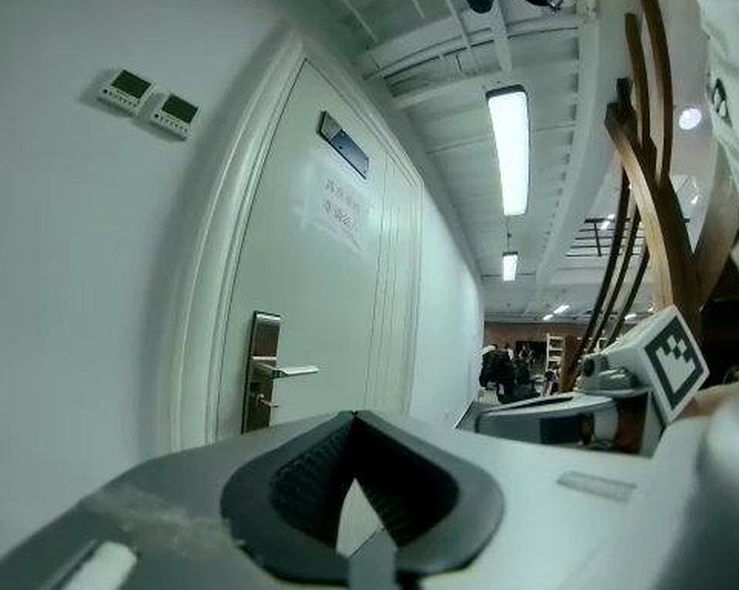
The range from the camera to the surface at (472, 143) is 1.433 m.
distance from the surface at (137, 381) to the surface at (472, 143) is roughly 2.038 m
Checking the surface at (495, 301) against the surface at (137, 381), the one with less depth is the surface at (137, 381).
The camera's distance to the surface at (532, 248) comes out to 2.809 m.
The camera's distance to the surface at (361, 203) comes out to 0.853 m.
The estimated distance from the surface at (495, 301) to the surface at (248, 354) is 4.923 m.
